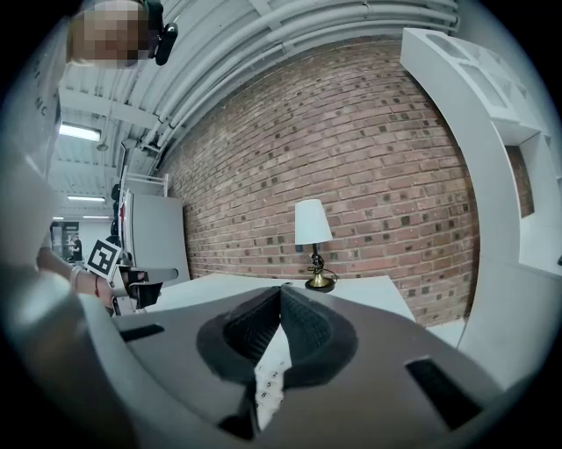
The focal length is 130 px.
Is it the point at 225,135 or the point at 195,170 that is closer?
the point at 225,135

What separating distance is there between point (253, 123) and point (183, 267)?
1409 mm

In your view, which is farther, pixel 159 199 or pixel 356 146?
pixel 159 199

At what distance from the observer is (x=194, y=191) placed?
3.851 feet

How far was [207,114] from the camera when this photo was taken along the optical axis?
1.16 metres

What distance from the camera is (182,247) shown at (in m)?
1.11

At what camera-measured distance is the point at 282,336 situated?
285 millimetres

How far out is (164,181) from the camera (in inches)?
52.63

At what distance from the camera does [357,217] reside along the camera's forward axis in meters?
0.57

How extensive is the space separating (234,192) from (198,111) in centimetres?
130.8

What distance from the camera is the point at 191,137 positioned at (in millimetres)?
1286

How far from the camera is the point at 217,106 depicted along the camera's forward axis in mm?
1088

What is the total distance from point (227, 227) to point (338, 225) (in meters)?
0.74

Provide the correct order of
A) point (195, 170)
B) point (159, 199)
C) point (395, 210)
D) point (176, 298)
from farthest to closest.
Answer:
point (195, 170), point (159, 199), point (176, 298), point (395, 210)

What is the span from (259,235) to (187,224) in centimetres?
95.3

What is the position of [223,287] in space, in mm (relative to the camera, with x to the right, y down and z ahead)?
(-337, 378, 698)

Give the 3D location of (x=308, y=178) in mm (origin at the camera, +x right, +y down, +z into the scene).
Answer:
(146, -234, 672)

